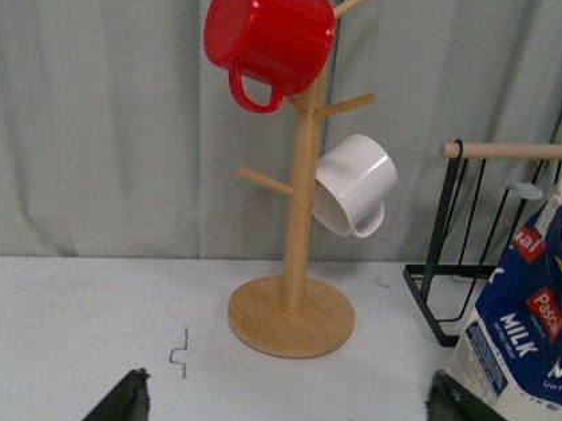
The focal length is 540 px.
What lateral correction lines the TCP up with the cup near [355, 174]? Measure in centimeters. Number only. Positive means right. 10.0
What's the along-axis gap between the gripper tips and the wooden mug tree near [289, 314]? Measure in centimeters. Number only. 34.8
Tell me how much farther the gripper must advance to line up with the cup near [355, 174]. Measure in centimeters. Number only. 35.7
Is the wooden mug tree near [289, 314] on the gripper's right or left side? right
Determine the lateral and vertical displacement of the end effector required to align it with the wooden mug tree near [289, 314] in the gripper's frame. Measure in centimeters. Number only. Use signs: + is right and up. 5.1, -23.5
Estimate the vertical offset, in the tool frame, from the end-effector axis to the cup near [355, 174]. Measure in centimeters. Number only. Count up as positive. -9.4
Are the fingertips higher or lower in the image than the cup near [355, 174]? lower
